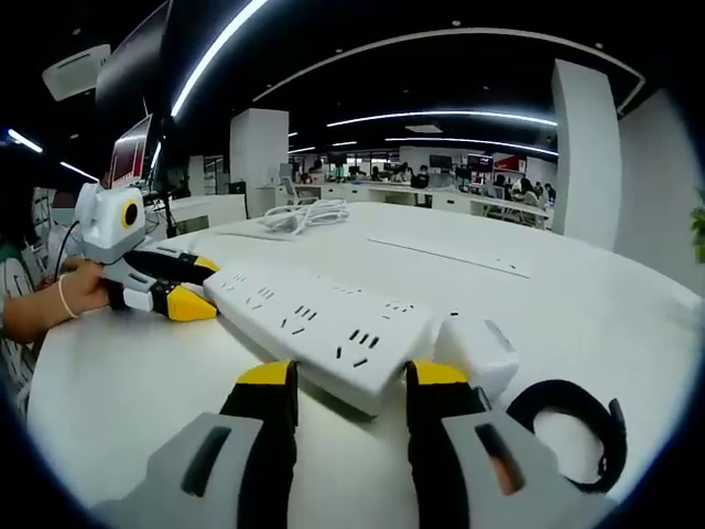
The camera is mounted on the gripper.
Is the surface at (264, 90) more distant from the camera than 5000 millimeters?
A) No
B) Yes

A

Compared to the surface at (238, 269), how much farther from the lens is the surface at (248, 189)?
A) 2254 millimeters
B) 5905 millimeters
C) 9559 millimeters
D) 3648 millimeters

D

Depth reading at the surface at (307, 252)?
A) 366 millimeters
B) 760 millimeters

A

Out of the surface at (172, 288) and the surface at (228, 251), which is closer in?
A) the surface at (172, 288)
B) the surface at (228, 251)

A

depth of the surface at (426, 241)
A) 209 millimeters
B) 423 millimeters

B

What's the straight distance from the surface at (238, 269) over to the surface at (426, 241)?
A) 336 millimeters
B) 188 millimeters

A

